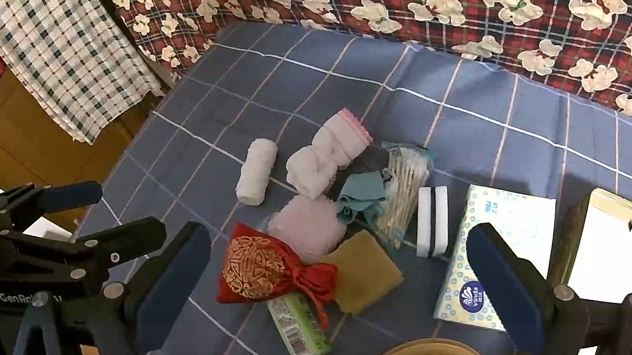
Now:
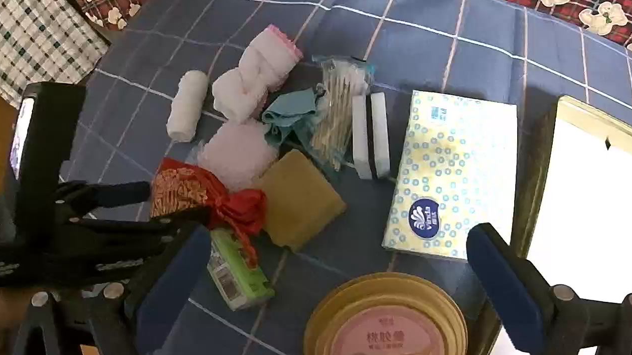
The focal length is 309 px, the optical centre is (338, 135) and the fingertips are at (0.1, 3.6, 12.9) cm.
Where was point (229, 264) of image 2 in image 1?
[299, 325]
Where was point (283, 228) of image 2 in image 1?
[351, 298]
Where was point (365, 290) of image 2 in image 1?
[416, 352]
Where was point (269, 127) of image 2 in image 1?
[341, 207]
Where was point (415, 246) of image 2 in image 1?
[463, 319]
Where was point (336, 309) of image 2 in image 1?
out of view
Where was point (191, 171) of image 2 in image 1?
[268, 240]
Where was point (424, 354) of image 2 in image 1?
out of view
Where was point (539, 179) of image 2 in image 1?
[568, 262]
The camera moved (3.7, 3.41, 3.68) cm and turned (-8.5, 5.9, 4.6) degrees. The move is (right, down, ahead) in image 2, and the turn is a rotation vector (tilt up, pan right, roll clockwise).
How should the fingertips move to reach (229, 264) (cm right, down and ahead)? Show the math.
Same point in image 1: (299, 325)
Lens distortion: too large to triangulate
Depth by eye ≈ 21.1 cm
Right of the camera ≈ -8.3 cm
Down from the camera ≈ 9.9 cm
From the fingertips = (right, down, depth) − fingertips = (-8.3, 9.9, 21.1) − (0.1, 3.6, 12.9) = (-8.4, 6.3, 8.2) cm
Between the fingers? no
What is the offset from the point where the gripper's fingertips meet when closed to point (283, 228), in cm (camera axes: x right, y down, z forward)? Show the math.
Same point in image 1: (351, 298)
Lens distortion: too large to triangulate
Depth by eye ≈ 22.7 cm
Right of the camera ≈ -4.2 cm
Down from the camera ≈ 7.2 cm
From the fingertips = (right, down, depth) − fingertips = (-4.2, 7.2, 22.7) − (0.1, 3.6, 12.9) = (-4.3, 3.6, 9.8) cm
Between the fingers? no
